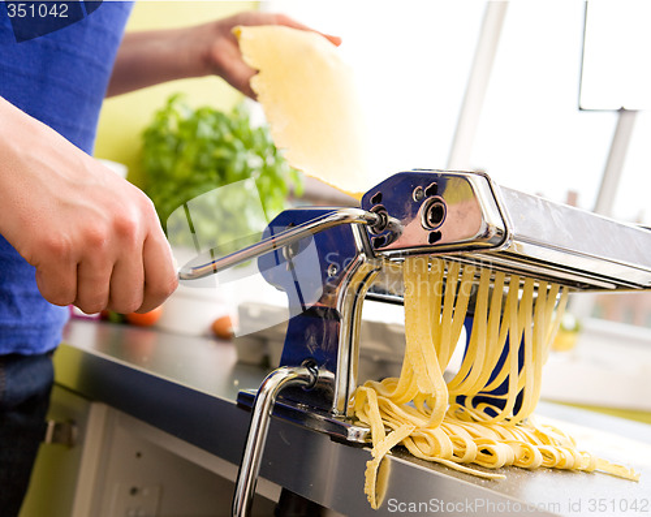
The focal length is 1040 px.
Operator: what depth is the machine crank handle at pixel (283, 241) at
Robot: Around 0.624 meters
